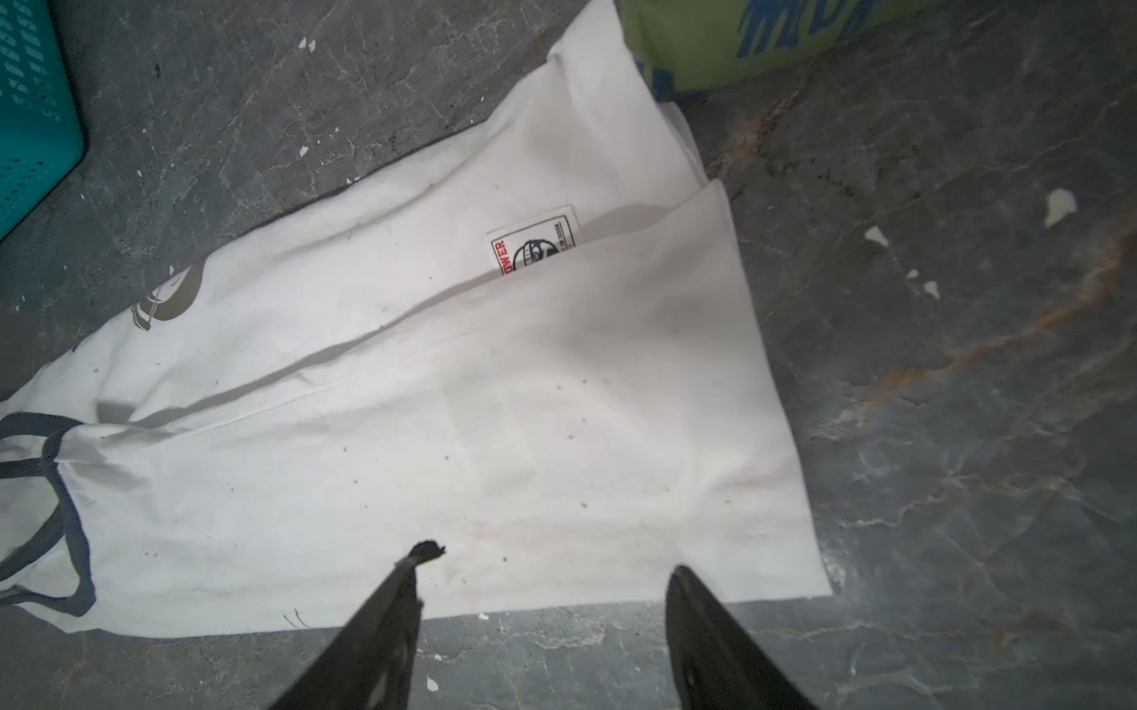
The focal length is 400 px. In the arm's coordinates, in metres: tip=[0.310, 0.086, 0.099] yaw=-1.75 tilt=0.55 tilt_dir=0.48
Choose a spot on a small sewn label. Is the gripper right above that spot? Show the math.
Small sewn label: pixel (527, 242)
Going straight down, the gripper lands at: (607, 472)
Offset right in the image: about -0.036 m
Offset up in the image: about 0.093 m
Image right, in the arm's axes = (cos(yaw), sin(yaw)) = (cos(-1.75), sin(-1.75)) = (-0.178, -0.984)
Image up, in the arm's axes = (-sin(yaw), cos(yaw)) = (0.984, -0.178)
Move = offset right * image right + offset up * image up = -0.036 * (-0.178, -0.984) + 0.093 * (0.984, -0.178) = (0.098, 0.019) m
New position = tip + move = (0.310, 0.086) + (0.098, 0.019) = (0.408, 0.105) m
Distance to move = sqrt(0.098^2 + 0.019^2) = 0.100 m
Lined up (within 0.02 m)? 0.100 >= 0.02, so no
